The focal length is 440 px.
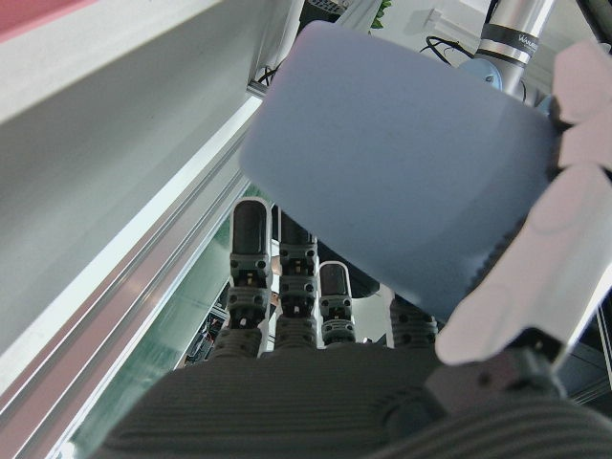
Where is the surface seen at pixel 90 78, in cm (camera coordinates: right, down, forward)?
(-22.0, -15.6, 44.8)

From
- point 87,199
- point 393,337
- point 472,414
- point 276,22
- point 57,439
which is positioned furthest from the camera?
point 276,22

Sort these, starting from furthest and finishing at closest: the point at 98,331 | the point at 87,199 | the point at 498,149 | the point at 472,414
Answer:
the point at 87,199, the point at 98,331, the point at 498,149, the point at 472,414

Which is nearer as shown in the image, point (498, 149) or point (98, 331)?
point (498, 149)

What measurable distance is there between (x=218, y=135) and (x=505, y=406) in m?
0.954

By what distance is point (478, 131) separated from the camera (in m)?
0.099

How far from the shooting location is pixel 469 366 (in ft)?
0.255

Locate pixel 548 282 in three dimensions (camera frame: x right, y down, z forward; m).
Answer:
(0.040, 0.008, 0.073)

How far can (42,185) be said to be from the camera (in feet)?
1.493

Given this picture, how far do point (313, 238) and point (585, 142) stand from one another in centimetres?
12.7

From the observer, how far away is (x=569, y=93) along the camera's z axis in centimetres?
8.9

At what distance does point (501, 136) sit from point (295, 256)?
0.369ft

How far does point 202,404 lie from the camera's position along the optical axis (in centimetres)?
8.3

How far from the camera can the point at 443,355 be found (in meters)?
0.080

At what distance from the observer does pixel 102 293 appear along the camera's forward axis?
28.5 cm

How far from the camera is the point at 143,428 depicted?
0.260 feet

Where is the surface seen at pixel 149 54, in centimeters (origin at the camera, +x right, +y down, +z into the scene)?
(-19.2, -21.7, 54.0)

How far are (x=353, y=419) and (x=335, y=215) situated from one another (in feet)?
0.171

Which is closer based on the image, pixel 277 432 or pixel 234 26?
pixel 277 432

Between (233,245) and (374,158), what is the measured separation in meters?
0.100

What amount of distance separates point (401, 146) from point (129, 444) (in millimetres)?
82

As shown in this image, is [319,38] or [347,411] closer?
[347,411]

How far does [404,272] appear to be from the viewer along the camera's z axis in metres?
0.114
